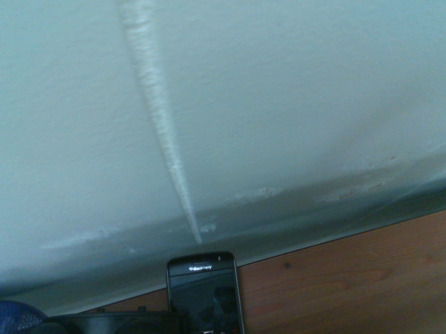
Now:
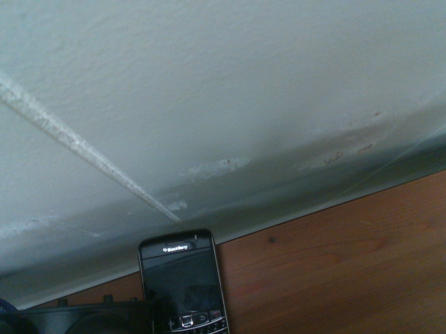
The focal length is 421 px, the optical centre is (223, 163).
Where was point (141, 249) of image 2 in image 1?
[169, 267]
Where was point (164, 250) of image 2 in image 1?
[190, 269]
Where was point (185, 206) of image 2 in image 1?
[213, 229]
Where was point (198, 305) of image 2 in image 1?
[219, 322]
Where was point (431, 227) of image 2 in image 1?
[430, 261]
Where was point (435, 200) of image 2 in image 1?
[434, 237]
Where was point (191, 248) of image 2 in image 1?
[215, 268]
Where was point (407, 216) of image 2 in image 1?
[409, 250]
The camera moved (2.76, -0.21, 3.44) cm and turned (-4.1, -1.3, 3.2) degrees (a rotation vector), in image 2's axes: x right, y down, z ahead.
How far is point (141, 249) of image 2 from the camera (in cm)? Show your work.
In image 1: (169, 267)
Lens distortion: small
Without the rotation = (169, 267) rotated by (4.1, 1.3, -3.2) degrees = (184, 238)
Shift in x = 184 - 141 = 43 px
Pixels from centre = 184 - 223 = -39 px
Depth = (focal length * move right - pixels from centre * move ahead) / shift = (421 * 2.76 - (-39) * 3.44) / 43 = (1161.96 - (-134.16)) / 43 = 1296.12 / 43 = 30.1 cm
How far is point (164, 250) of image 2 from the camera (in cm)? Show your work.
In image 1: (190, 269)
Lens distortion: small
Without the rotation = (190, 269) rotated by (4.1, 1.3, -3.2) degrees = (205, 239)
Shift in x = 205 - 164 = 41 px
Pixels from centre = 205 - 223 = -18 px
Depth = (focal length * move right - pixels from centre * move ahead) / shift = (421 * 2.76 - (-18) * 3.44) / 41 = (1161.96 - (-61.92)) / 41 = 1223.88 / 41 = 29.9 cm
